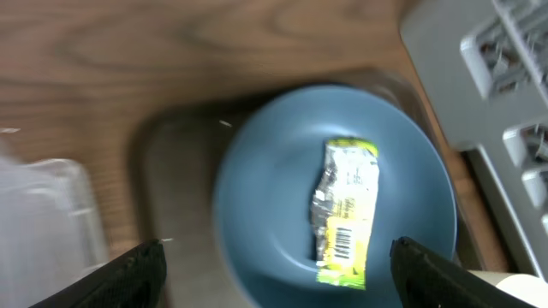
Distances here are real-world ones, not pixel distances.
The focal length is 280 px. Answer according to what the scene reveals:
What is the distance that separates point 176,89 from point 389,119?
0.657ft

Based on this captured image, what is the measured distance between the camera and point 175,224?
237mm

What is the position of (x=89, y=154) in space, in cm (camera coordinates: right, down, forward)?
(-16.1, 0.0, 23.7)

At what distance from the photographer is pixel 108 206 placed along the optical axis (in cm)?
23.1

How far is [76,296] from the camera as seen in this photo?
6.0 cm

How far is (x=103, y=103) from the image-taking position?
24.9 cm

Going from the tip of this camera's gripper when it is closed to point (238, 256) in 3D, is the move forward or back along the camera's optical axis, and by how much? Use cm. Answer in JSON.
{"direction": "forward", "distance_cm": 11.7}

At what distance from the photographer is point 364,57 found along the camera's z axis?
1.032ft

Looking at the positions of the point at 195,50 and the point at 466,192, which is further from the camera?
the point at 466,192

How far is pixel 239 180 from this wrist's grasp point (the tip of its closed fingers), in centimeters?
14.2

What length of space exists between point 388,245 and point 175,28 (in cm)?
29.7

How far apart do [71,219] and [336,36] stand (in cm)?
31.3

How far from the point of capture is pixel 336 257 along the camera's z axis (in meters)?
0.227

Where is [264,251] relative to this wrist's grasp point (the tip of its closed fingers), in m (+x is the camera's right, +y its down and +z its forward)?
(-0.009, 0.051, 0.146)

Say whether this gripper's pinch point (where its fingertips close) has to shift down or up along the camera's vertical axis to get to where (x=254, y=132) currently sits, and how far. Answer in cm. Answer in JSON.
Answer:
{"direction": "up", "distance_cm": 5.2}

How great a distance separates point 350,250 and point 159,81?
0.230 metres

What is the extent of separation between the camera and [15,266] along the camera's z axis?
209mm

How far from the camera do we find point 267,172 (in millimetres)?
258

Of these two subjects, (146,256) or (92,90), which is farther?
(92,90)

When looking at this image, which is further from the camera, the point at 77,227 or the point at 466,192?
the point at 466,192

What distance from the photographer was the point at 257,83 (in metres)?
0.282

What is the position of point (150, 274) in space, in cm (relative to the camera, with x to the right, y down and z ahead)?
(-4.0, 3.8, 8.7)

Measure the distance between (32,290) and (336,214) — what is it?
242 mm

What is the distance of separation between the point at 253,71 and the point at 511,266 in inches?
13.36

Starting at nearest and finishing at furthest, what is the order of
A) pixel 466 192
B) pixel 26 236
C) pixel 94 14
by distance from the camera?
1. pixel 26 236
2. pixel 94 14
3. pixel 466 192

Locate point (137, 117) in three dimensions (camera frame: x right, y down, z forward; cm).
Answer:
(-12.6, -3.4, 25.2)

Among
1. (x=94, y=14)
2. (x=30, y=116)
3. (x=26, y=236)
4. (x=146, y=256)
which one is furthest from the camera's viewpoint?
(x=94, y=14)
